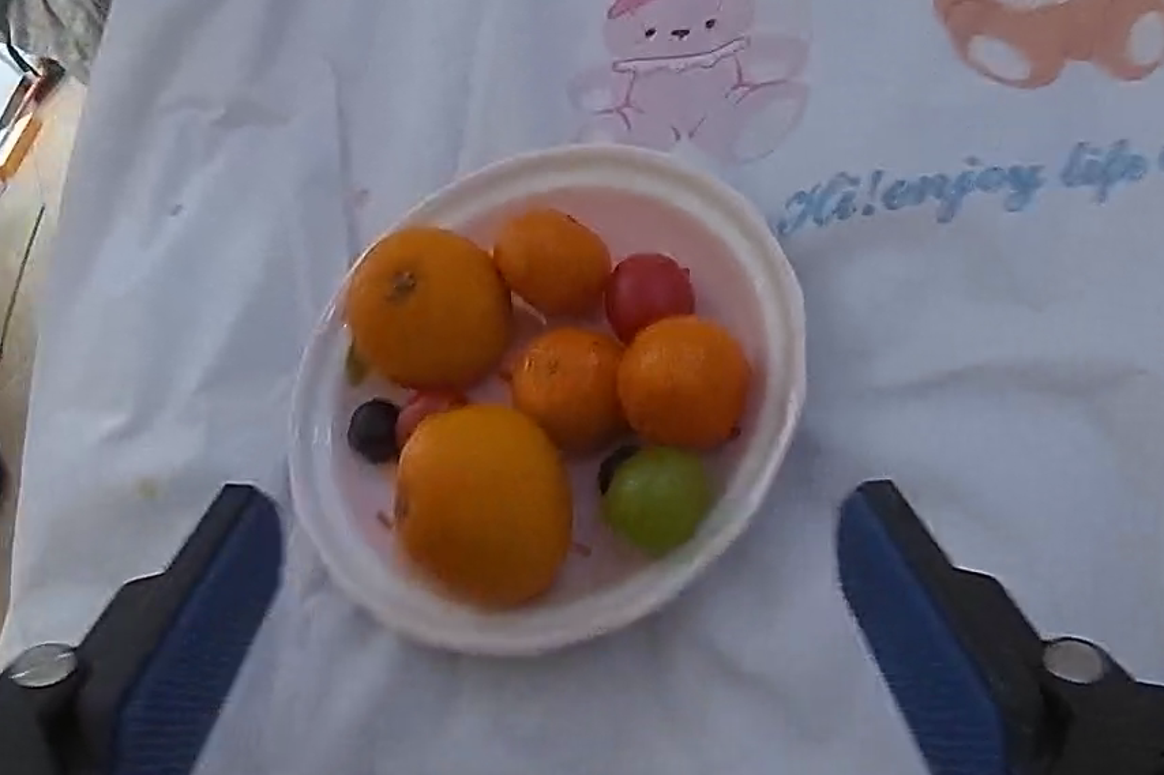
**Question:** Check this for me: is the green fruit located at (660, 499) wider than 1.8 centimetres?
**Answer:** Yes

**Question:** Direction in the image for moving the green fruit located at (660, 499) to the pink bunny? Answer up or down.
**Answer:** Up

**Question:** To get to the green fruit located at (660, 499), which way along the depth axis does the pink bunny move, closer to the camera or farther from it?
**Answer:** Closer

